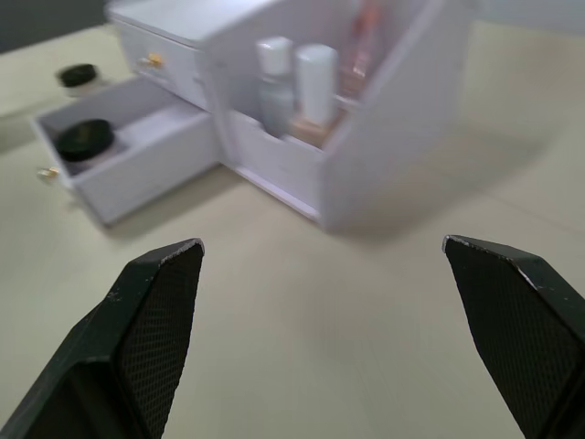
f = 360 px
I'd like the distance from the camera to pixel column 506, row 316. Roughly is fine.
7 cm
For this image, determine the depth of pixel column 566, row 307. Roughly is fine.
6 cm
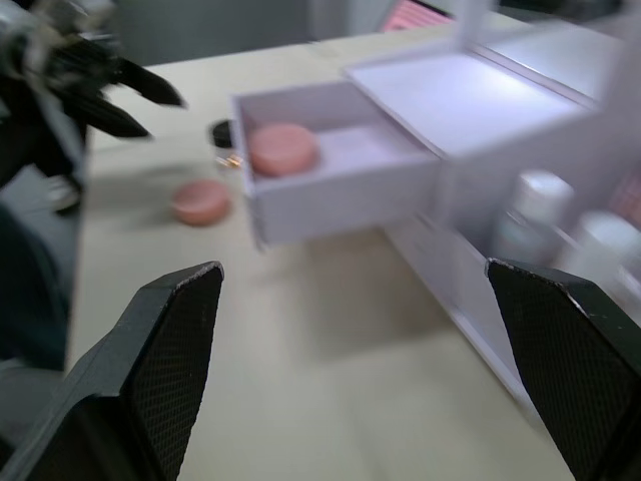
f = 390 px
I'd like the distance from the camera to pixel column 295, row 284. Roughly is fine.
32 cm
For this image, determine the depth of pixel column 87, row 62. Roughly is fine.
35 cm
